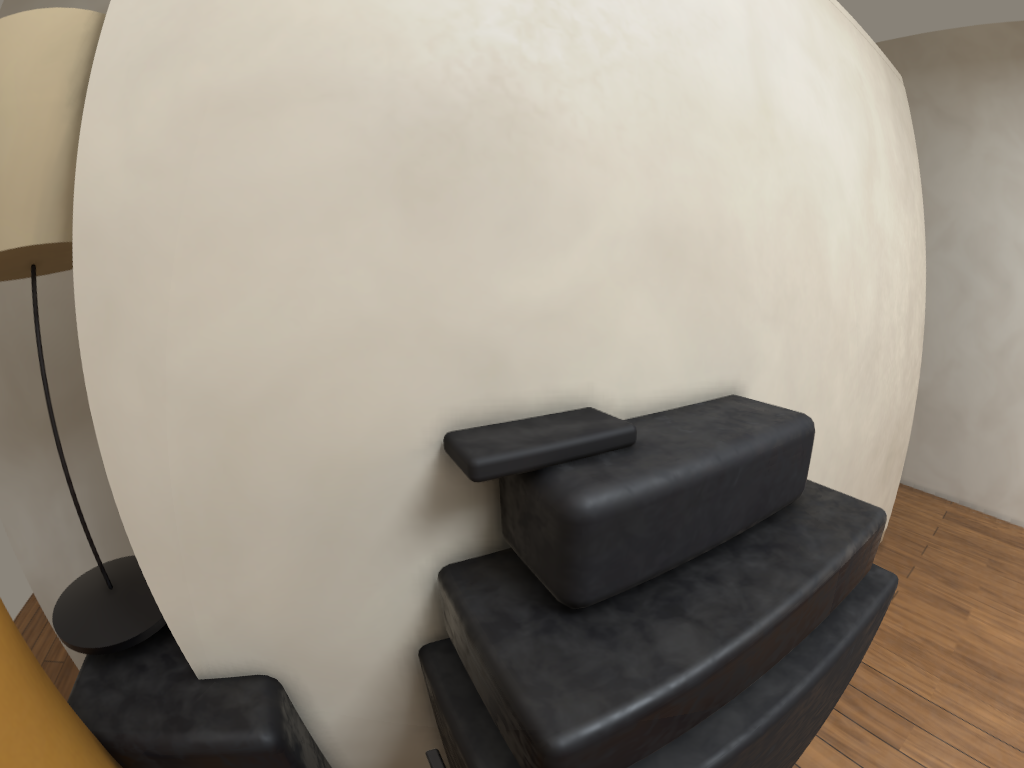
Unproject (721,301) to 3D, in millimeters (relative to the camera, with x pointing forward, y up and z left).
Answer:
(690, 142, -360)

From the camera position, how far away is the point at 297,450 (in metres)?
0.46

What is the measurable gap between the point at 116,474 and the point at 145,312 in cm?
19.5

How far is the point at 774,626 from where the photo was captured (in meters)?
0.39

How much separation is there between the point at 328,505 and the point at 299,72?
0.51 m

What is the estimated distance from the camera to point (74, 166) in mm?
312

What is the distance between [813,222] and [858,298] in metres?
0.35

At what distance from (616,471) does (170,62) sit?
2.306 feet

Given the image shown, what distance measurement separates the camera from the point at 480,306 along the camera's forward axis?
1.693 feet

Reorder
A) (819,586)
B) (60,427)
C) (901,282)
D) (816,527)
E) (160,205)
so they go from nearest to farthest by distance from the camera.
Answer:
(160,205), (819,586), (816,527), (60,427), (901,282)

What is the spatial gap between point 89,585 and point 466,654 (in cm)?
73.5

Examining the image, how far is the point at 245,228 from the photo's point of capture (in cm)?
38.8

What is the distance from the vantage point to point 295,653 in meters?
0.49

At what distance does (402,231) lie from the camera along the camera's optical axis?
46.1cm

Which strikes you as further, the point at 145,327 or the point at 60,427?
the point at 60,427

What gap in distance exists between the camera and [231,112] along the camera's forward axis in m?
0.35

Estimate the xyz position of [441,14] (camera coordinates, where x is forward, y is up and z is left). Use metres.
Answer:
(0.415, 0.467, 0.089)

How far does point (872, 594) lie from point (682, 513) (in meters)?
0.48

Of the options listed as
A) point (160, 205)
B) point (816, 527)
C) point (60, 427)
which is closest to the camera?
point (160, 205)

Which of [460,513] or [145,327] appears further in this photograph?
[460,513]

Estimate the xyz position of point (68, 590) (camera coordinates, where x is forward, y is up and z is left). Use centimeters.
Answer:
(46.4, -39.5, 84.8)

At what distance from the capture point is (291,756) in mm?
389

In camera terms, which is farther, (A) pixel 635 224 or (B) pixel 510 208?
(A) pixel 635 224
